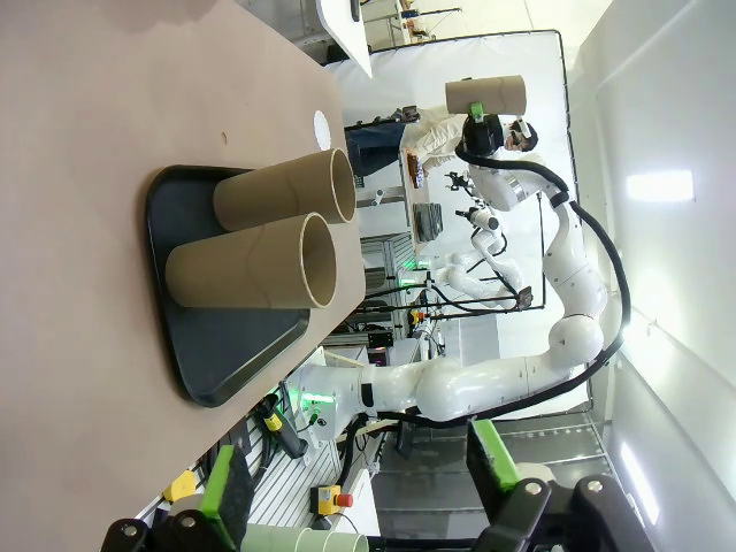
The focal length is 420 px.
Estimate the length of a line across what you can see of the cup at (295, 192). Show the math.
Real size ≈ 17.0 cm
Opposite edges: (213, 206), (353, 183)
Apparent size = √((353 − 213)² + (206 − 183)²) = 142 px
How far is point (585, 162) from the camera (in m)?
3.534
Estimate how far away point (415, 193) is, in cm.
234.3
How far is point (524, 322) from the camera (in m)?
3.464
